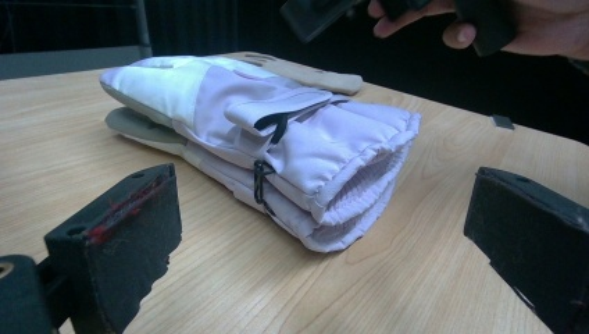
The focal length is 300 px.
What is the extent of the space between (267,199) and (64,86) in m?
0.361

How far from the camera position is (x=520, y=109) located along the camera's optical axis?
1.494 feet

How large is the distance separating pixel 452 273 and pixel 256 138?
0.136m

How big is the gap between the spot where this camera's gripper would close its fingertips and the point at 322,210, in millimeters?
33

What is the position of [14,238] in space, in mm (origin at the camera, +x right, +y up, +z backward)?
(-154, -39, -165)

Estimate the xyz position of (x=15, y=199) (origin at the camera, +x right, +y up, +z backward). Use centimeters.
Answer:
(-17.9, -2.1, -19.2)

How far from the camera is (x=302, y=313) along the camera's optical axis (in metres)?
0.142

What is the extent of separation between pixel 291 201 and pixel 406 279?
0.251 feet

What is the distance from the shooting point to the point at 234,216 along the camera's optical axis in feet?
0.647

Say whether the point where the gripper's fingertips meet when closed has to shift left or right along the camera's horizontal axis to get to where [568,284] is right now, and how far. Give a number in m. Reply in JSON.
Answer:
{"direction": "right", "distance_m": 0.047}

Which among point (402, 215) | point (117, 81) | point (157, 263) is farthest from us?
point (117, 81)

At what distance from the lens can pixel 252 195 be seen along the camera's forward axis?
7.71 inches

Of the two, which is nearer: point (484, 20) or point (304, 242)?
point (304, 242)

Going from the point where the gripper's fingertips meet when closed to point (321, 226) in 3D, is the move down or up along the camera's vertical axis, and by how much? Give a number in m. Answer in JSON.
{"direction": "down", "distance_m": 0.023}

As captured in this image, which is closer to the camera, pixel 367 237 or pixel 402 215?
pixel 367 237

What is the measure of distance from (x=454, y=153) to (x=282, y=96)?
0.695 feet

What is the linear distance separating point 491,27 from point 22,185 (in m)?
0.337

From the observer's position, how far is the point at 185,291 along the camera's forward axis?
0.147 metres

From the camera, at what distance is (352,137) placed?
0.537 feet

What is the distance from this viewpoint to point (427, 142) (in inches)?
12.87

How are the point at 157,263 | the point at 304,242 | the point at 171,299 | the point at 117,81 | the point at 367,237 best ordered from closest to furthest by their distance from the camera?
1. the point at 157,263
2. the point at 171,299
3. the point at 304,242
4. the point at 367,237
5. the point at 117,81

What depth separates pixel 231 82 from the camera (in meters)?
0.200

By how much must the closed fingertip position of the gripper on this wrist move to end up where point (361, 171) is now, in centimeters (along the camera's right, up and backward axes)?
(2.8, 0.5, -5.7)

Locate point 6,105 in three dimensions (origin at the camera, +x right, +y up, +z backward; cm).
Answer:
(-30.4, 6.6, -31.6)

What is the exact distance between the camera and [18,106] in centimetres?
31.6

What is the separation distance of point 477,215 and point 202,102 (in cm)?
17.0
